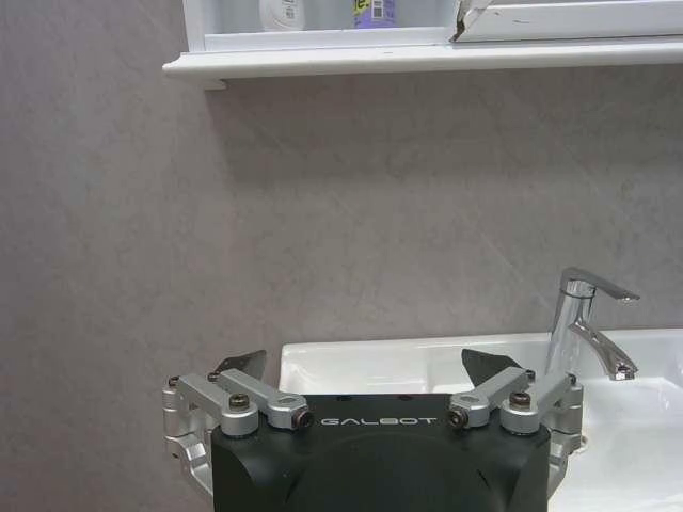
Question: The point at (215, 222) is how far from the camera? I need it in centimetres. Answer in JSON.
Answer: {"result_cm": 58.7}

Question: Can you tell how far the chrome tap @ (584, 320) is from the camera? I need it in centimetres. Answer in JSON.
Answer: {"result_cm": 53.6}

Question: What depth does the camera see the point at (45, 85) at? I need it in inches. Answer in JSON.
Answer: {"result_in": 21.1}

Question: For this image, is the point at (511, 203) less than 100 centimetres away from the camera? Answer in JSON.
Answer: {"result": true}

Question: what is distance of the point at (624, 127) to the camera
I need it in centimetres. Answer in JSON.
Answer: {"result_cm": 55.9}

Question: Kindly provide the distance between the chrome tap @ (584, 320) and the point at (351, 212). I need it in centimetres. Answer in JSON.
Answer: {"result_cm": 33.4}

